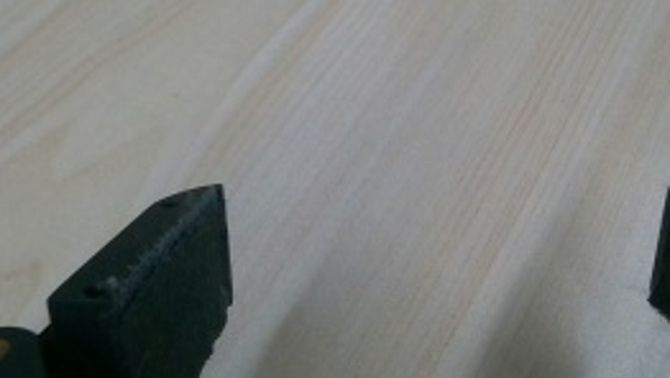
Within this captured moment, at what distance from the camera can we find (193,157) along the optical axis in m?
0.143

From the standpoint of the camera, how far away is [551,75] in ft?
0.483

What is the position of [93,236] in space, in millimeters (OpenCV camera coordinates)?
(-56, 11, 135)

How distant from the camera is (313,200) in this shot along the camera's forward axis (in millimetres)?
136

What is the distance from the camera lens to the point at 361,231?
131mm

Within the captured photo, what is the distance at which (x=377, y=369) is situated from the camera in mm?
117

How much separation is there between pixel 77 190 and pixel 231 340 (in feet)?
0.180

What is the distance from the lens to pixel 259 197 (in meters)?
0.137

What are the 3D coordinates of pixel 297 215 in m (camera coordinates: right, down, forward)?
(-0.008, 0.006, 0.134)

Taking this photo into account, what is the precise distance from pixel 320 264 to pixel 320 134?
35 mm

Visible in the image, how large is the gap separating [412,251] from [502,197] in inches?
1.03

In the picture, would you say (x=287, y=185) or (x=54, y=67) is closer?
(x=287, y=185)

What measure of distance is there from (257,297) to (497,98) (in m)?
0.080

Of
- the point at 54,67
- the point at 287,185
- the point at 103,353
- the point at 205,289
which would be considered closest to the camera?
the point at 103,353

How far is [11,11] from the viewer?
0.558 feet

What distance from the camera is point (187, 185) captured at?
0.459ft

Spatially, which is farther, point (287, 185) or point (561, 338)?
point (287, 185)

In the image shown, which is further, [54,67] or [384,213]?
[54,67]

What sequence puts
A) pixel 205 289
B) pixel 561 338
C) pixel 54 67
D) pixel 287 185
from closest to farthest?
1. pixel 205 289
2. pixel 561 338
3. pixel 287 185
4. pixel 54 67

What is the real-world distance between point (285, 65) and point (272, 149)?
2.7 centimetres

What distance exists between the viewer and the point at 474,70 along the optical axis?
15.0cm

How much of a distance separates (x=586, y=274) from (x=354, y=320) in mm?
54

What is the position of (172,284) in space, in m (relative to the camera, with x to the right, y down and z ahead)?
(-0.022, 0.013, 0.078)
